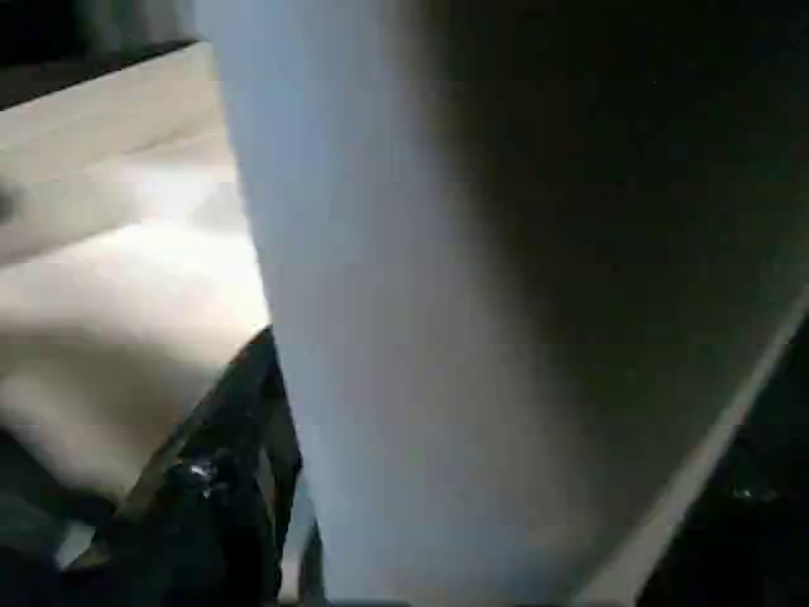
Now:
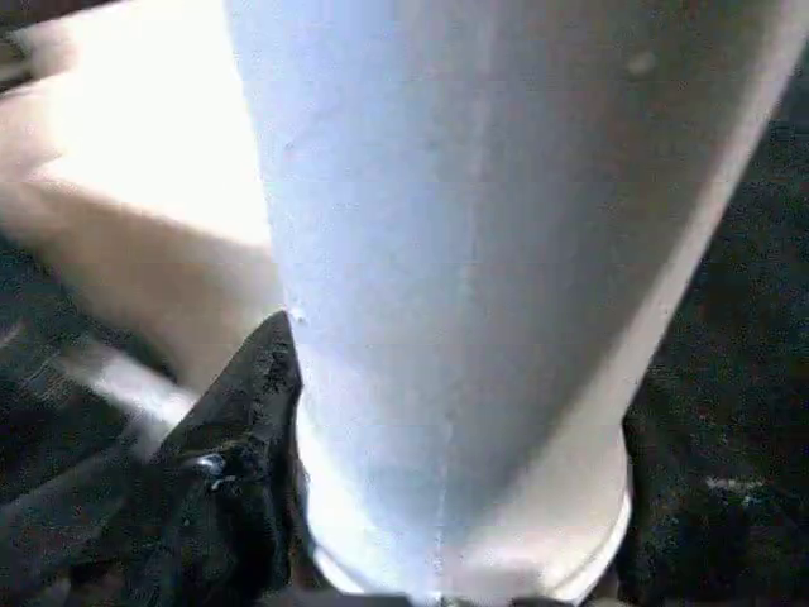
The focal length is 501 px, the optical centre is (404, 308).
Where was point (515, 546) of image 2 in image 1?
out of view
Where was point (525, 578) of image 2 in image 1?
out of view
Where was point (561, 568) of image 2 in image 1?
out of view
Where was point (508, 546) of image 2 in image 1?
out of view
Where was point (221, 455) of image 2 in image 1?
on the gripper
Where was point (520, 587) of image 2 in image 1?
out of view
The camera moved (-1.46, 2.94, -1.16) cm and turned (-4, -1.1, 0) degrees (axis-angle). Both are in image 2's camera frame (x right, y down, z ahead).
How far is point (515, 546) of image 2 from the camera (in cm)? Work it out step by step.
In image 1: out of view, so can't triangulate
Depth by eye ≈ 6.9 cm
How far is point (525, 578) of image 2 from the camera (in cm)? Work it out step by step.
In image 1: out of view, so can't triangulate
Depth by eye ≈ 7.0 cm
